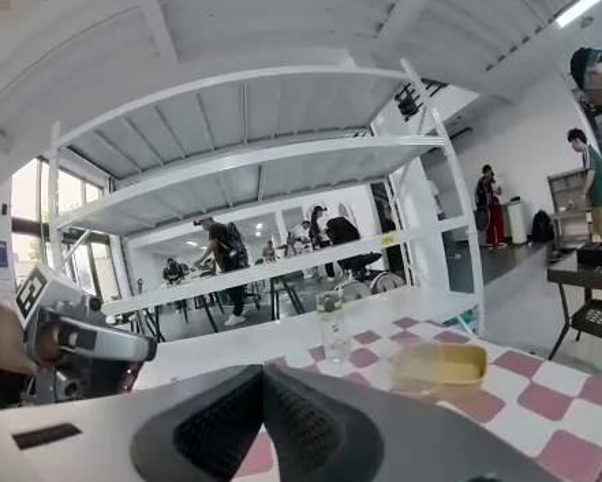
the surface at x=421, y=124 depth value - 113.7 cm
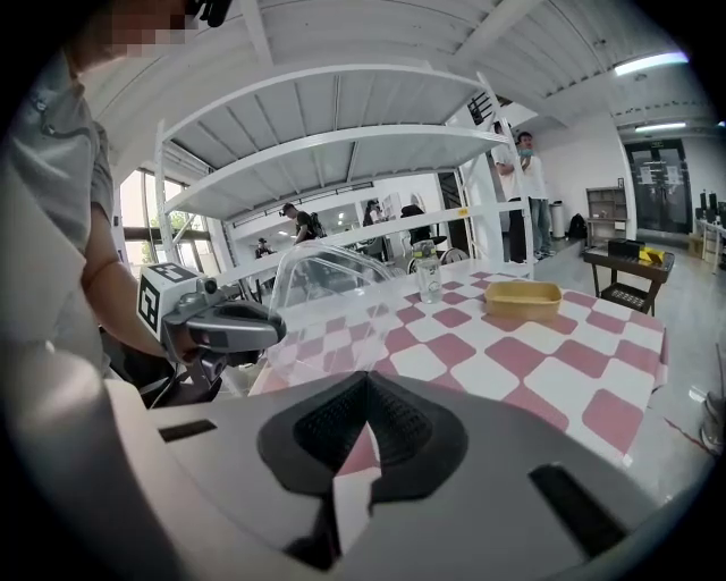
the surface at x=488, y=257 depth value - 129.8 cm
